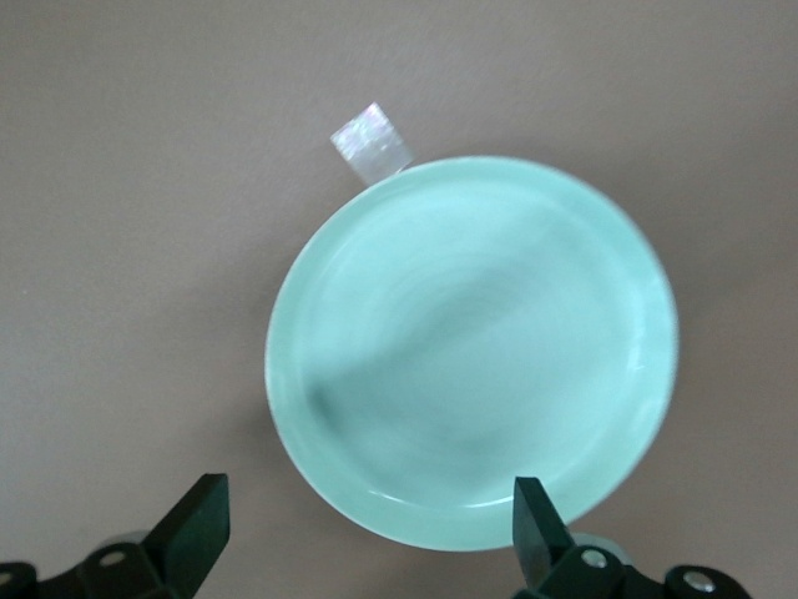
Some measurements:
claw alignment to the green plate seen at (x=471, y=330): right by 4 cm, then up by 4 cm
gripper approach offset of the green plate: 7 cm
